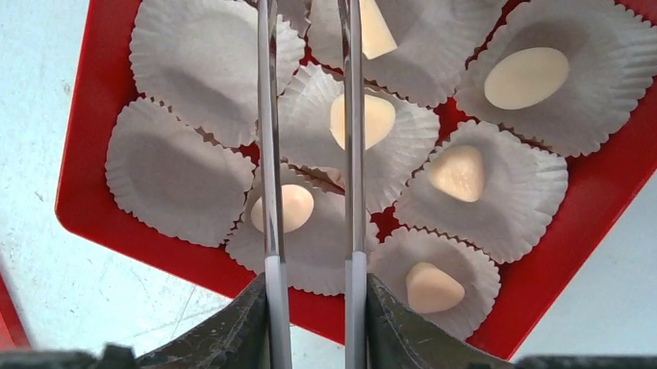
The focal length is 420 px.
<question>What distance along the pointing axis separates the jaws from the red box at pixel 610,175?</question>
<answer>Approx. 6.8 cm.</answer>
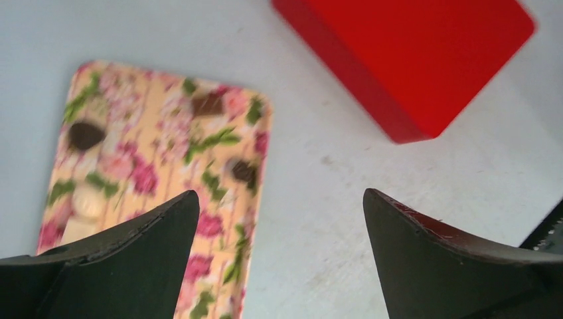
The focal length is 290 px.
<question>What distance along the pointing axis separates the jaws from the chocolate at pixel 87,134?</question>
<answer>Approx. 13.2 cm.</answer>
